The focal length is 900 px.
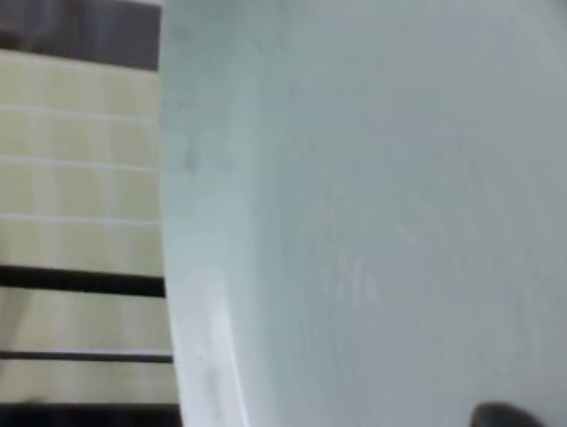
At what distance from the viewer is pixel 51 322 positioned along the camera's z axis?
0.458m

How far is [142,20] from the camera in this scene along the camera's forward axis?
2.419ft

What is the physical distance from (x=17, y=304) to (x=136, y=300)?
2.52 inches

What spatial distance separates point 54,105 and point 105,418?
0.770 ft

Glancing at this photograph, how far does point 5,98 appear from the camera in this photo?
558 mm

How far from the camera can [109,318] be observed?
472mm

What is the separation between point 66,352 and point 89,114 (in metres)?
0.185

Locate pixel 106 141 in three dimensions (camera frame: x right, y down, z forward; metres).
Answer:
(-0.110, -0.045, 0.563)

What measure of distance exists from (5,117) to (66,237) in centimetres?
9.9

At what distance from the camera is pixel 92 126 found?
568 mm

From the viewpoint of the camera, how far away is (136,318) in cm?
47.8

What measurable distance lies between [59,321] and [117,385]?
0.152 ft

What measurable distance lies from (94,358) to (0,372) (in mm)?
47

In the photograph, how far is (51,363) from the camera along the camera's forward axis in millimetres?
441

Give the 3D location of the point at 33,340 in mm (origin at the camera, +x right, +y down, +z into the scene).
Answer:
(-125, 64, 446)

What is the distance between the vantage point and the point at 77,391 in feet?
1.427

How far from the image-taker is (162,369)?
0.461 metres

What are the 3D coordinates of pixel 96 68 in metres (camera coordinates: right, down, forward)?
(-0.126, -0.098, 0.609)
